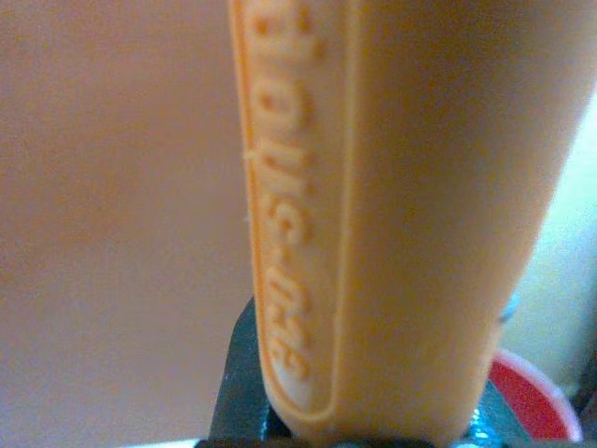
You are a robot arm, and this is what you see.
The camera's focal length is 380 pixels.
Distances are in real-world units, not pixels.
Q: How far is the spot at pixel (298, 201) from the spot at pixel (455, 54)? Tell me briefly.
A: Just about 2.7 centimetres.
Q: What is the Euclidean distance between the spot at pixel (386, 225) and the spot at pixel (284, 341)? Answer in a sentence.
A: They're about 3.1 centimetres apart.
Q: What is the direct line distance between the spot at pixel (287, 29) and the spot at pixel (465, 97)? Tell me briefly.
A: 2.2 centimetres
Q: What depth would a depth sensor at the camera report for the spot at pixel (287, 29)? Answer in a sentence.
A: It's about 4.6 centimetres away.
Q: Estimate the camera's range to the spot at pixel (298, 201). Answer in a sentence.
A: The camera is 5.5 centimetres from the spot at pixel (298, 201).
